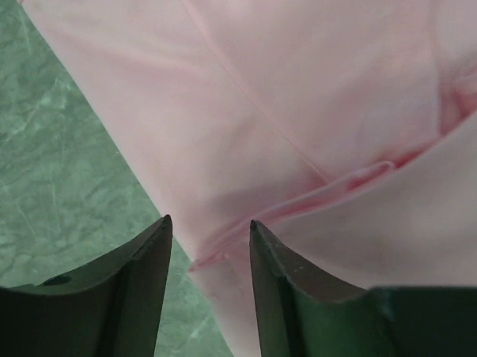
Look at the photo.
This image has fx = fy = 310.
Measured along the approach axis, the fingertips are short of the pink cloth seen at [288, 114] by 0.06 m.
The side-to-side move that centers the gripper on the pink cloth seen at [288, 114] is 0.04 m to the right.
